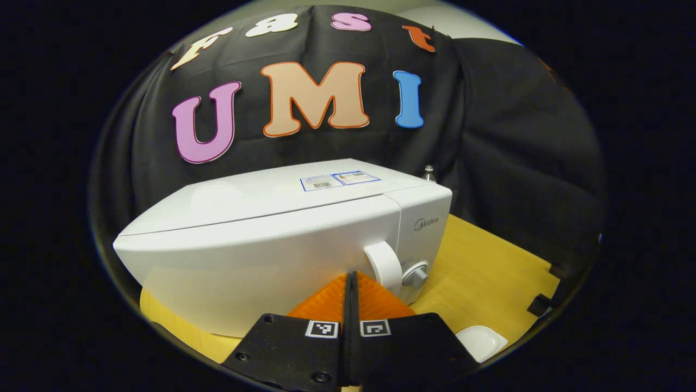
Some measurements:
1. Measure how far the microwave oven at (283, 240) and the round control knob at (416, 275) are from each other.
About 0.139 m
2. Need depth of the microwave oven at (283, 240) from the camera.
About 0.098 m
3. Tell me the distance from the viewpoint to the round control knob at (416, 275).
About 0.156 m
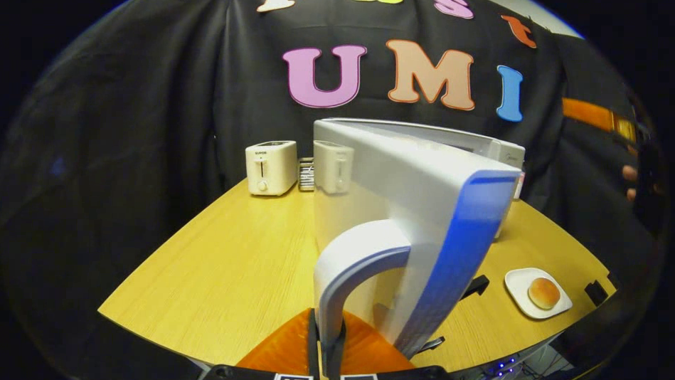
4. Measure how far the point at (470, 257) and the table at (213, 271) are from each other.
About 0.347 m
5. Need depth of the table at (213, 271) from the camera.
About 0.293 m
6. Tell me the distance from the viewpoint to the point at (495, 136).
About 0.717 m
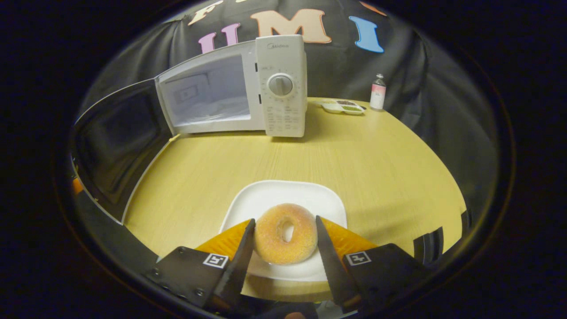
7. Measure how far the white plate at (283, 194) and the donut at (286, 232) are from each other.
About 0.064 m
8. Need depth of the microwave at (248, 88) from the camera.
About 0.252 m
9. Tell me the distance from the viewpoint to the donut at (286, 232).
About 0.127 m
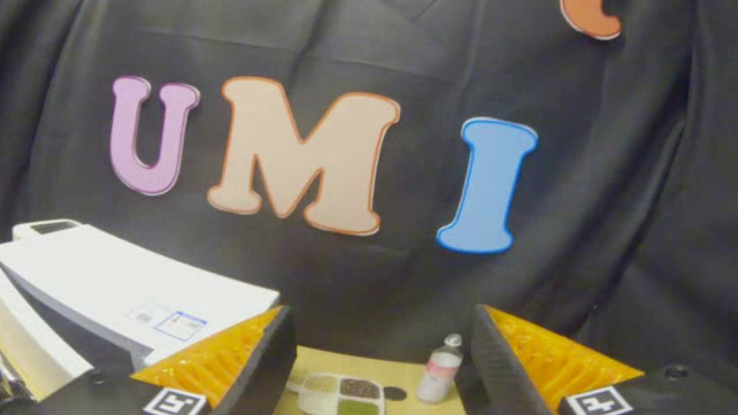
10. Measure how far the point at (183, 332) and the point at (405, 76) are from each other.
About 0.606 m
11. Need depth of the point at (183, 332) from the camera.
About 0.383 m
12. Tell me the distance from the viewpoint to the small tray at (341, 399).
About 0.588 m
